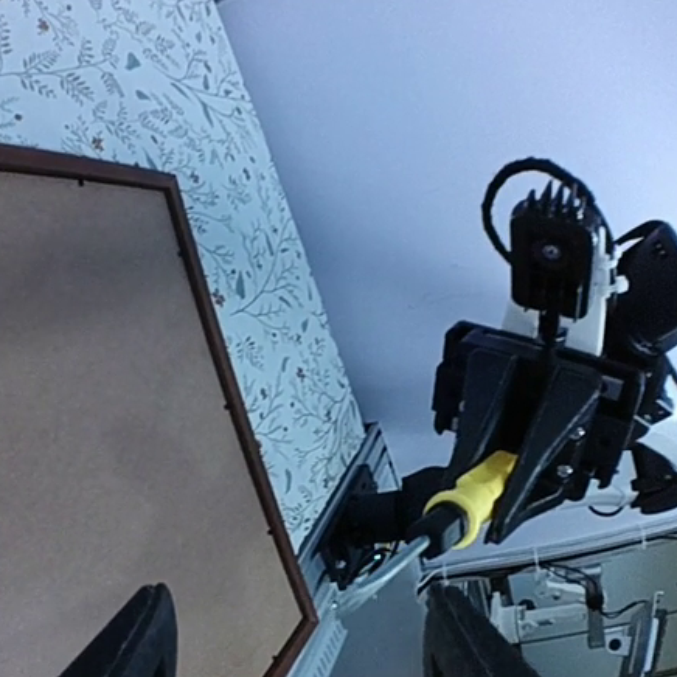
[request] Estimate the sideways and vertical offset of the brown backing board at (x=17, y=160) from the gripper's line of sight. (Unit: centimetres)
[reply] Adjust 17.3cm to the left and 6.8cm up.
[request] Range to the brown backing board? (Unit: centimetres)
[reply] Its depth is about 28.1cm.
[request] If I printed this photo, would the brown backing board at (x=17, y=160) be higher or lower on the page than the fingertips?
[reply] In the photo, the brown backing board at (x=17, y=160) appears higher than the fingertips.
